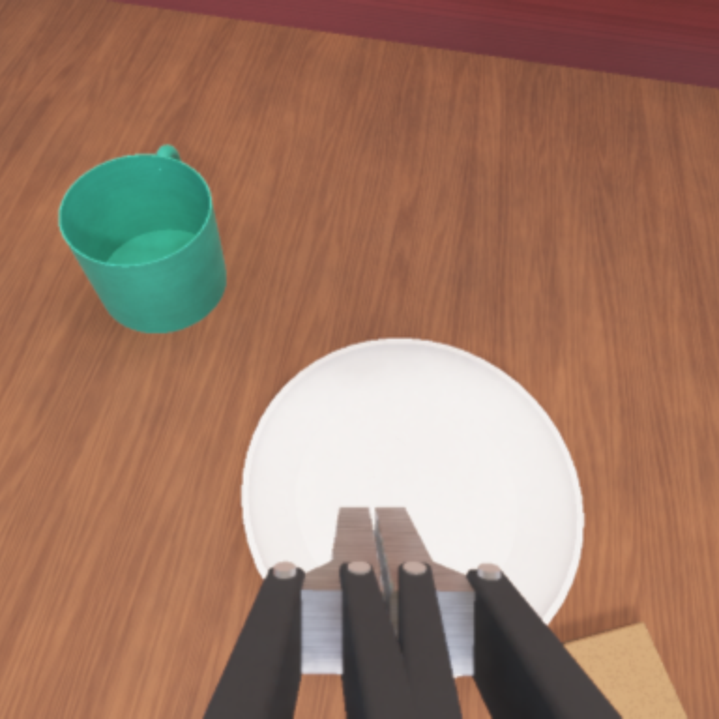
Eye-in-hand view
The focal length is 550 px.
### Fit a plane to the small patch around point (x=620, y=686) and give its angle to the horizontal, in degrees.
0 degrees

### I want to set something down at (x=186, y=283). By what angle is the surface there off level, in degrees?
90 degrees

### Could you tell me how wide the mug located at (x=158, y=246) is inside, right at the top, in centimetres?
9 cm

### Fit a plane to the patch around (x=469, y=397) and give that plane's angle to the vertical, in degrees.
58 degrees

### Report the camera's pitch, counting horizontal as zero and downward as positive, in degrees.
61 degrees

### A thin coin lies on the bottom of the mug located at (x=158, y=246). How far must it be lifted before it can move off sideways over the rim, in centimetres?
7 cm

